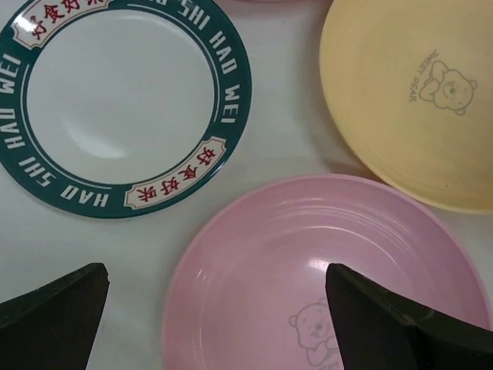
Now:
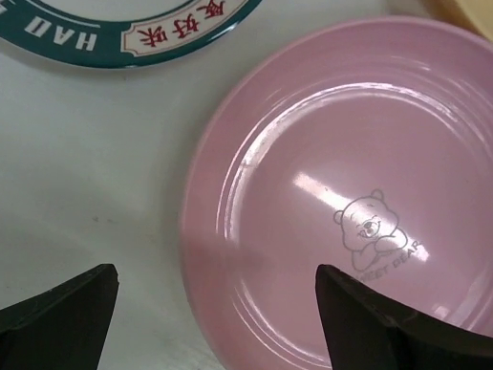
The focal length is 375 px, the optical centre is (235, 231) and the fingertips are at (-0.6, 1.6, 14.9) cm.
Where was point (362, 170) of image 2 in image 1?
[311, 282]
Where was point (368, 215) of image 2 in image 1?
[318, 319]
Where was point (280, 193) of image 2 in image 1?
[246, 299]
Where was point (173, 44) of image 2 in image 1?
[160, 199]
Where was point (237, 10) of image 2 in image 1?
[205, 174]
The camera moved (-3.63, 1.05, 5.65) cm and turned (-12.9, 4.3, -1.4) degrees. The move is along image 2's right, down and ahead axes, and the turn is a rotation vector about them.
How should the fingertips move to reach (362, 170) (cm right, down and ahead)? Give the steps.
Same point in image 1: (311, 282)
Lens distortion: small
Without the rotation = (311, 282) rotated by (12.9, -4.3, 1.4) degrees = (281, 199)
Parallax in x = 281 - 362 = -81 px
Pixels from centre = 281 - 235 = 46 px
Depth = (focal length * move right - pixels from centre * move ahead) / parallax = (375 * (-3.63) - 46 * 5.65) / (-81) = (-1361.25 - 259.9) / (-81) = -1621.15 / (-81) = 20.0 cm
Right of the camera = (x - centre x) * depth / focal length = (362 - 235) * 20.0 / 375 = 6.8 cm
Down from the camera = (y - centre y) * depth / focal length = (170 - 231) * 20.0 / 375 = -3.3 cm
Offset = (right, down, depth) - fingertips = (6.8, -3.3, 20.0) - (-0.6, 1.6, 14.9) = (7.4, -4.9, 5.1) cm
If I closed now, would that point be between the fingertips? no
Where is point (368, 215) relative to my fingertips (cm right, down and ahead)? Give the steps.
Same point in image 1: (318, 319)
Lens distortion: small
Without the rotation = (318, 319) rotated by (12.9, -4.3, 1.4) degrees = (286, 234)
Parallax in x = 286 - 368 = -82 px
Pixels from centre = 286 - 235 = 51 px
Depth = (focal length * move right - pixels from centre * move ahead) / parallax = (375 * (-3.63) - 51 * 5.65) / (-82) = (-1361.25 - 288.15) / (-82) = -1649.4 / (-82) = 20.1 cm
Right of the camera = (x - centre x) * depth / focal length = (368 - 235) * 20.1 / 375 = 7.1 cm
Down from the camera = (y - centre y) * depth / focal length = (215 - 231) * 20.1 / 375 = -0.9 cm
Offset = (right, down, depth) - fingertips = (7.1, -0.9, 20.1) - (-0.6, 1.6, 14.9) = (7.7, -2.5, 5.2) cm
If I closed now, would that point be between the fingertips? no
